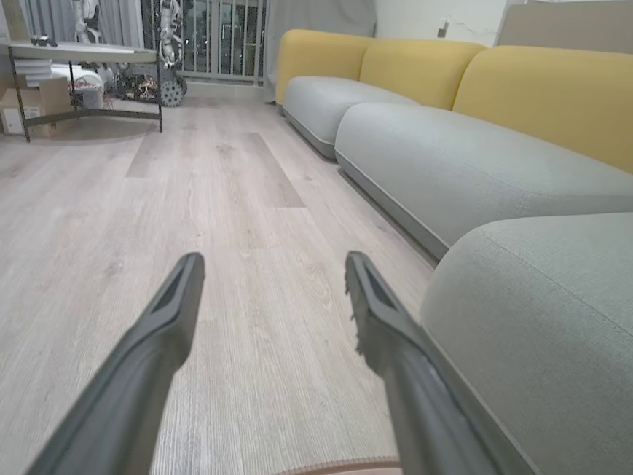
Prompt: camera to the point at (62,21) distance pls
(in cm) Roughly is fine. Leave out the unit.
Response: 247

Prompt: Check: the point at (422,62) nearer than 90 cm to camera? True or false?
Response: false

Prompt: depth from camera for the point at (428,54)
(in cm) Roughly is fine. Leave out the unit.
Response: 201

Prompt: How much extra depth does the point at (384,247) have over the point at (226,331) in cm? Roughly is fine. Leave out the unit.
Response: 42

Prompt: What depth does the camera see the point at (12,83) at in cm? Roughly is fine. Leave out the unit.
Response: 168

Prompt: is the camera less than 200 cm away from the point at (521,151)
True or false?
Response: true

